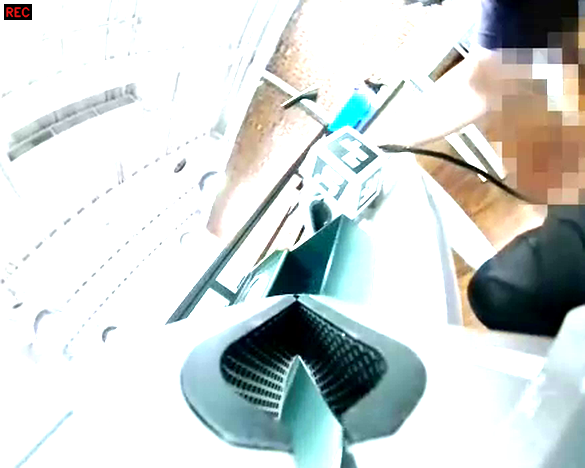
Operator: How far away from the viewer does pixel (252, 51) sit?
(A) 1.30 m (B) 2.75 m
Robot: B
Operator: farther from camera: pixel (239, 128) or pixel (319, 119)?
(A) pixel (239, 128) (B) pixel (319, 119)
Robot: A
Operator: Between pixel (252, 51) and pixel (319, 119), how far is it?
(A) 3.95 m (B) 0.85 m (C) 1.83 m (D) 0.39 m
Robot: C
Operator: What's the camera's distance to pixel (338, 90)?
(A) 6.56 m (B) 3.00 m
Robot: B
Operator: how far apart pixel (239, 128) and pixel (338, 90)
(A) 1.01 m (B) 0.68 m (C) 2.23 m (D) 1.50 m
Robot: C
